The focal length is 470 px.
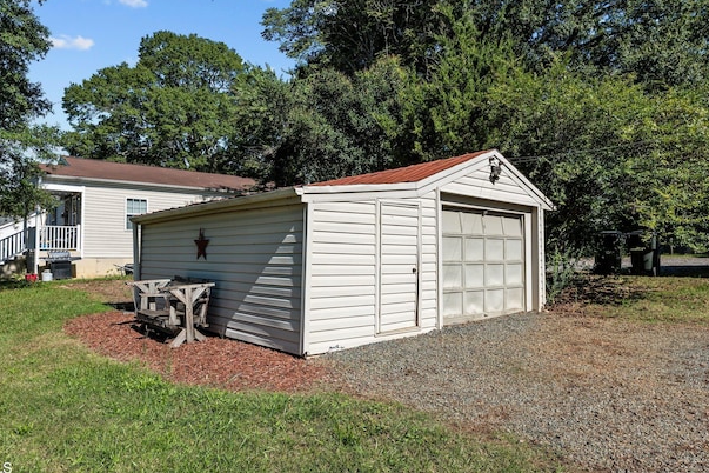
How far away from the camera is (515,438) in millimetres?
3359

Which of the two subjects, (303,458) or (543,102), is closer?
(303,458)

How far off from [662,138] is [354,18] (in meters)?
13.7

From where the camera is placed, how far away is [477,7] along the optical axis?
643 inches

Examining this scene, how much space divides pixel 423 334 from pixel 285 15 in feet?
59.1

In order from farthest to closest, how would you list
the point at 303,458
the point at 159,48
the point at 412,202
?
the point at 159,48 → the point at 412,202 → the point at 303,458

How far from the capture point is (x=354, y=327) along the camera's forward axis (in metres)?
6.15

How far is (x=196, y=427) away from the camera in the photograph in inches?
134

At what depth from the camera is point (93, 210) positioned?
16.8m

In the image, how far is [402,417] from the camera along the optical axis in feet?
12.1

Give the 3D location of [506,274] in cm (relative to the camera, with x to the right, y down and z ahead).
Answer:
(291, 74, 903)

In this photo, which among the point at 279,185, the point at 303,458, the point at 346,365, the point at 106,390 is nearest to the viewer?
the point at 303,458

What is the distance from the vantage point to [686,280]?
13.5 m

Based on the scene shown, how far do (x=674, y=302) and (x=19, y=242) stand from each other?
68.8ft

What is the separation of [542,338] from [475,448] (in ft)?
14.0

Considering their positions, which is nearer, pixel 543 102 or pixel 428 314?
pixel 428 314

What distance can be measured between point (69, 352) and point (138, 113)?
28.4 metres

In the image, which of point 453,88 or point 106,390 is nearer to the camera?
point 106,390

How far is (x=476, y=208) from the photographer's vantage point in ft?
27.3

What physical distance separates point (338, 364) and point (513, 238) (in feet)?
17.2

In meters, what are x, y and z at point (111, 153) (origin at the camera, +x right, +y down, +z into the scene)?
(-15.94, -5.42, 30.54)

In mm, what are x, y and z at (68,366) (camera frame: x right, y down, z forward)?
(-3167, 1441, 5150)

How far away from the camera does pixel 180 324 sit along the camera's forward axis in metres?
6.59
